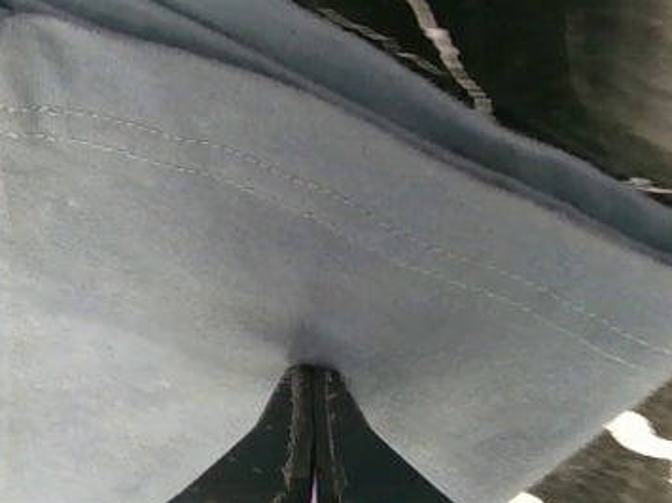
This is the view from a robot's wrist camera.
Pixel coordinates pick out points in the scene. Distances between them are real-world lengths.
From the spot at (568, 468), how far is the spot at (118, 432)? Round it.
4 in.
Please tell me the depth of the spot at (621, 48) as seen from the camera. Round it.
4 in.
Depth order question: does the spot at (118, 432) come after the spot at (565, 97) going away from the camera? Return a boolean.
True
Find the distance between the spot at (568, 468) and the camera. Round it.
6 in.
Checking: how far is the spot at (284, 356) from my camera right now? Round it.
6 in.
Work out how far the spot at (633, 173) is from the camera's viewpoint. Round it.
4 in.
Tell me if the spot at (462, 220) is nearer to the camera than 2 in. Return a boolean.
False
